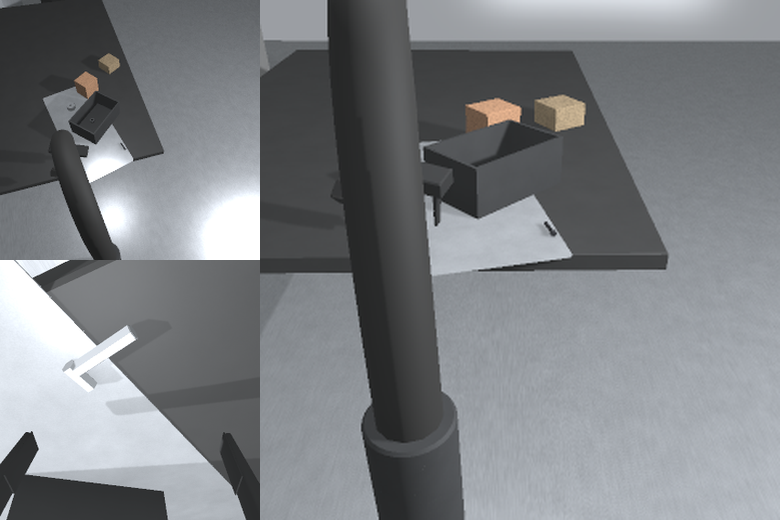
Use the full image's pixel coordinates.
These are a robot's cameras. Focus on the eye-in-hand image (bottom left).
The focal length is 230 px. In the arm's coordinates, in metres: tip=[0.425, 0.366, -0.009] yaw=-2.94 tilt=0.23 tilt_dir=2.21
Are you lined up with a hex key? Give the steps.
Hex key: pixel (98, 356)
Spot straight below the gripper: (126, 407)
Error right in the picture ≈ -0.011 m
Error up in the picture ≈ 0.042 m
Picture right, in the arm's axes = (cos(yaw), sin(yaw)) = (cos(-2.94), sin(-2.94)) = (-0.980, -0.200)
Picture up, in the arm's axes = (-sin(yaw), cos(yaw)) = (0.200, -0.980)
Move = error right * picture right + error up * picture up = -0.011 * (-0.980, -0.200) + 0.042 * (0.200, -0.980) = (0.019, -0.039) m
New position = tip + move = (0.425, 0.366) + (0.019, -0.039) = (0.444, 0.327) m
Length of the move = sqrt(0.019^2 + (-0.039)^2) = 0.043 m
Lined up (within 0.02 m)? 0.043 >= 0.02, so no
